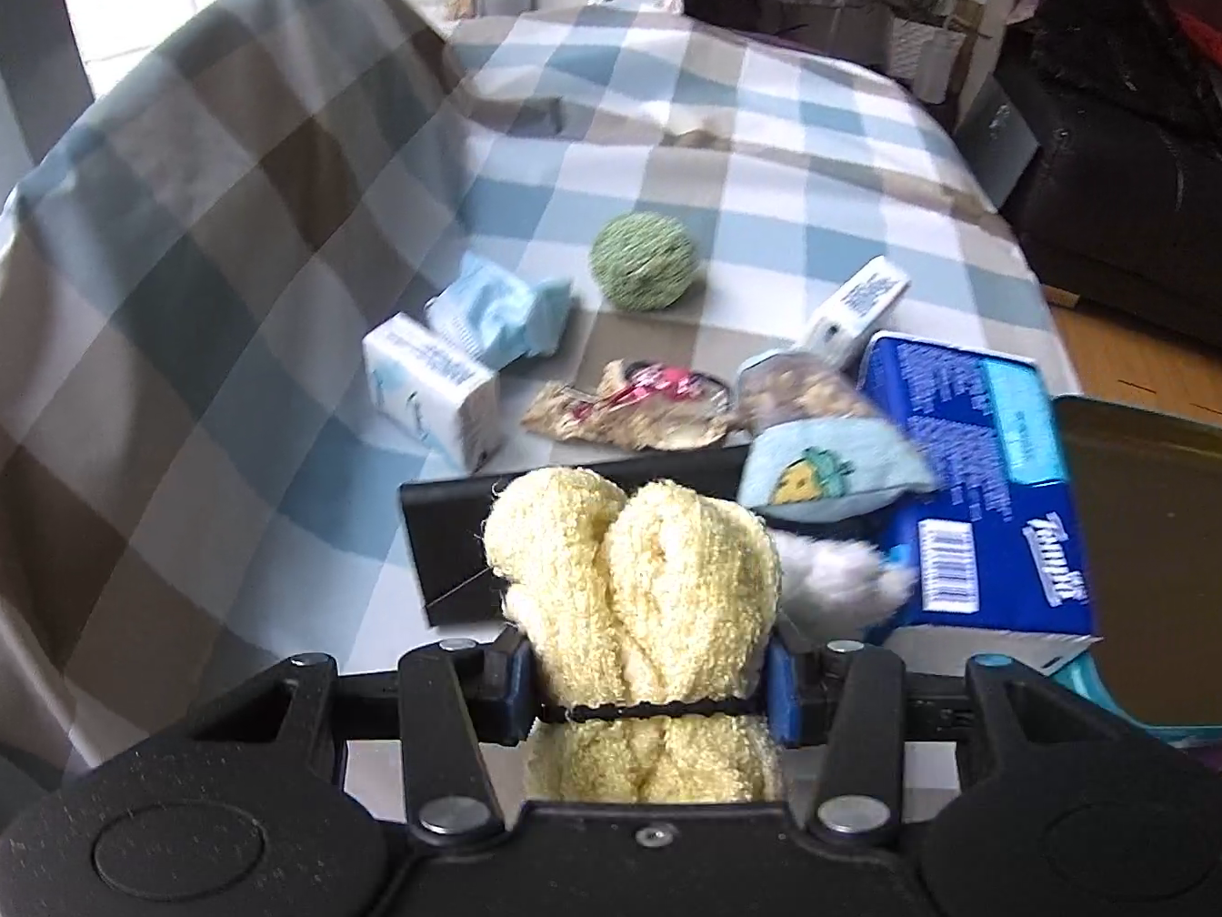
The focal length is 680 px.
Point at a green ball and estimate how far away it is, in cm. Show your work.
Location: (647, 262)
Opposite edges: (591, 271), (698, 251)
Span in pixels = √((698 - 591)² + (271 - 251)²) = 109 px
True span ≈ 6.4 cm
Distance = focal length · true span / span in pixels = 680 · 6.4 / 109 = 39.9 cm
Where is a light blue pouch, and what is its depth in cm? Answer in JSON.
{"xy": [834, 469], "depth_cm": 25.3}
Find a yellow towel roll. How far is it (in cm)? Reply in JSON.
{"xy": [643, 592], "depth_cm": 11.5}
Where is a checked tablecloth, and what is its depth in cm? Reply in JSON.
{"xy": [197, 374], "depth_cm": 24.4}
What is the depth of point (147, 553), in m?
0.214
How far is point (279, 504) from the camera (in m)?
0.292
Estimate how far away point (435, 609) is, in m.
0.274
